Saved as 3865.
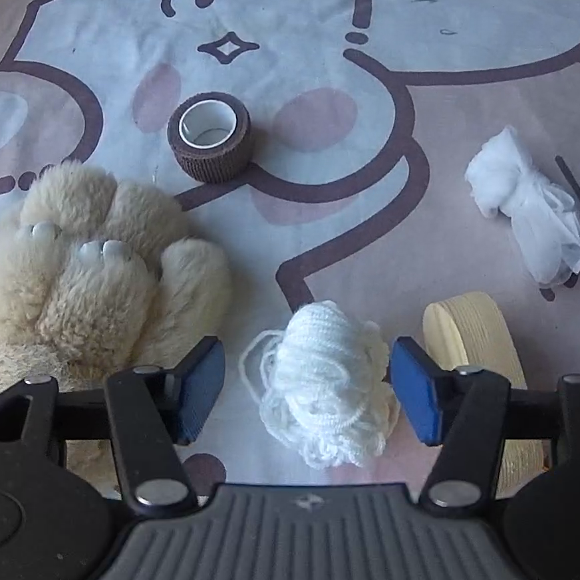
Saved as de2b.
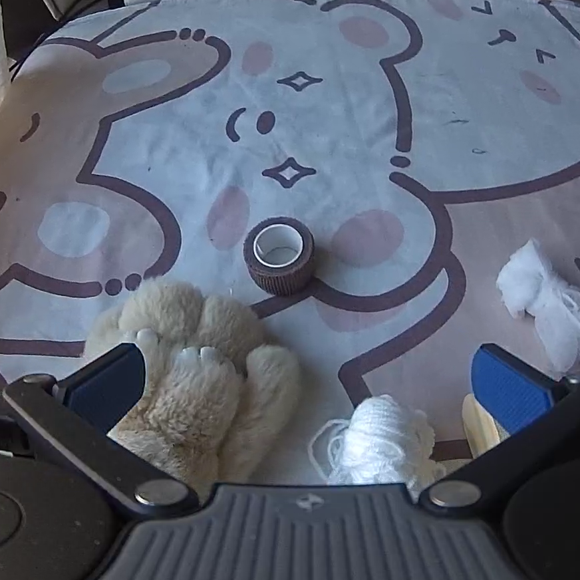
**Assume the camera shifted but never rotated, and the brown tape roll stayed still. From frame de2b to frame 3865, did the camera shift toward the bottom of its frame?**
yes

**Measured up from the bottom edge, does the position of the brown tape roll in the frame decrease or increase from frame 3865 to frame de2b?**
decrease

